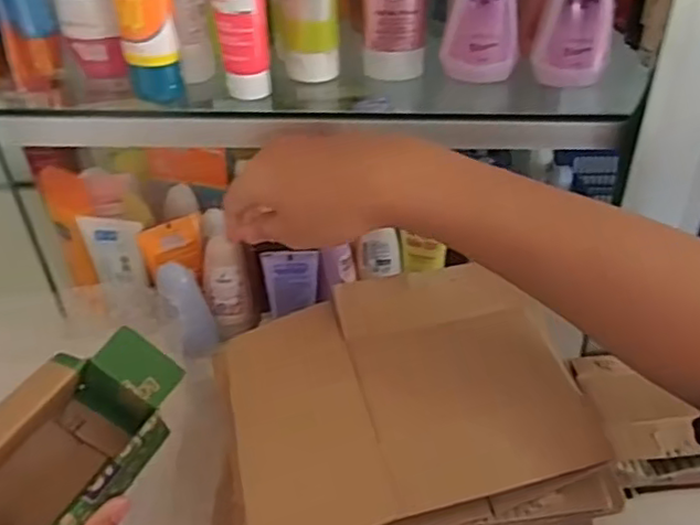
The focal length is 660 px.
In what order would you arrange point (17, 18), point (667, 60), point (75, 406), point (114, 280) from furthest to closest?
1. point (114, 280)
2. point (17, 18)
3. point (75, 406)
4. point (667, 60)

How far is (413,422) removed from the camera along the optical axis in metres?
0.385

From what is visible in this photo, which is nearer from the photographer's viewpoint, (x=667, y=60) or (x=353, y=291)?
(x=667, y=60)

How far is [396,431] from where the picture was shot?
0.378 m

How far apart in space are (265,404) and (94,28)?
0.918 ft

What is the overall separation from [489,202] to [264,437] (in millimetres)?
192

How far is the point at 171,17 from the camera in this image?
0.426m

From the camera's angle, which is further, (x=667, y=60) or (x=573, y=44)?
(x=573, y=44)

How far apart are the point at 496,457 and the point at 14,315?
37.7cm

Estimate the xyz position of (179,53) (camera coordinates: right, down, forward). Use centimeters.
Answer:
(-11.1, -13.9, 44.6)

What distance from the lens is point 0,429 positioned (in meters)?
0.363

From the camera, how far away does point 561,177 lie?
2.139 ft

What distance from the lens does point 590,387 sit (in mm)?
493

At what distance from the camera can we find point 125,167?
68.0cm

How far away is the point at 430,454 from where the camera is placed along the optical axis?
1.220 ft

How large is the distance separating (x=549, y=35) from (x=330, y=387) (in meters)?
0.284

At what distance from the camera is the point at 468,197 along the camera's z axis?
12.70 inches

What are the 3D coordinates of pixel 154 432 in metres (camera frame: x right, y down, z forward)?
(-0.105, 0.093, 0.377)

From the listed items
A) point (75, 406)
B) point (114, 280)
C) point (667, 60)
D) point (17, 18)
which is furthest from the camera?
point (114, 280)

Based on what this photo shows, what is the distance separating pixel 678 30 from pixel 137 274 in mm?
453

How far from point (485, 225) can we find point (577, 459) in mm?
152

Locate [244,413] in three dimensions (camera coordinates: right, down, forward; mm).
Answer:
(-62, 91, 410)
